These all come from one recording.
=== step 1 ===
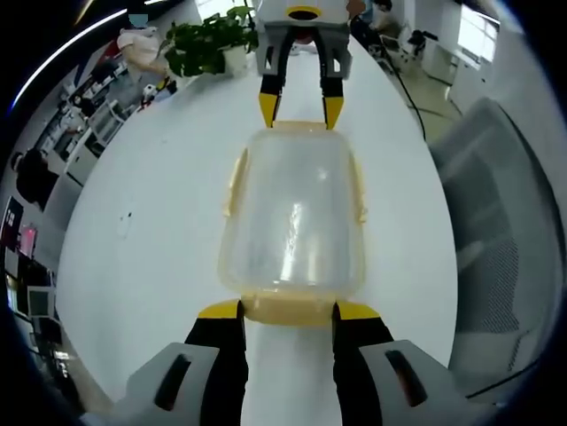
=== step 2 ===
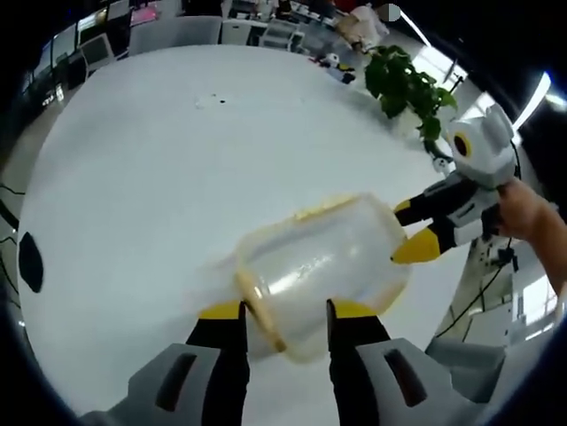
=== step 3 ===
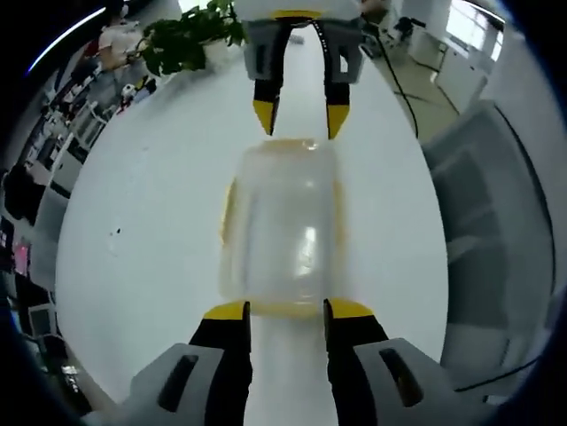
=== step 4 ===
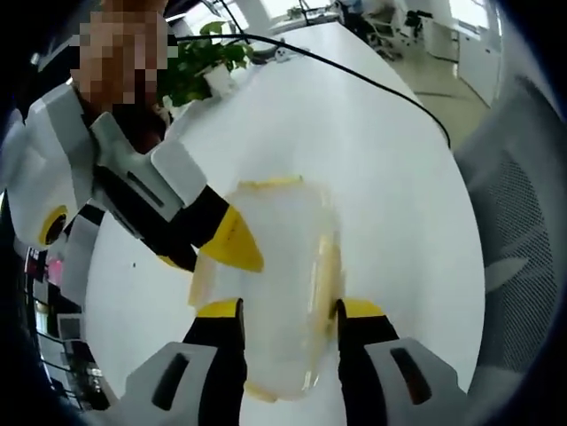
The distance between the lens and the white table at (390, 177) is 20.5 centimeters.
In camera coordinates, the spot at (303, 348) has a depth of 15.5 centimeters.
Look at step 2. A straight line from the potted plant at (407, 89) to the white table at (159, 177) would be 66.1 centimeters long.
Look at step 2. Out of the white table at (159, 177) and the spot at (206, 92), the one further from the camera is the spot at (206, 92).
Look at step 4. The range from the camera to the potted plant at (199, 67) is 38.4 centimeters.
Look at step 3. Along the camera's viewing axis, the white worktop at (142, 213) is 27.7 centimeters out.
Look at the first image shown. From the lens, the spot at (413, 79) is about 175.4 centimeters away.
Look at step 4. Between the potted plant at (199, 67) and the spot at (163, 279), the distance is 56.3 centimeters.
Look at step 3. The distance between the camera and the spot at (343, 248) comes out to 22.6 centimeters.
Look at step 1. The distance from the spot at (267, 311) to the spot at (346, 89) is 48.9 centimeters.
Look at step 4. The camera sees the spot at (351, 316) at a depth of 7.7 centimeters.
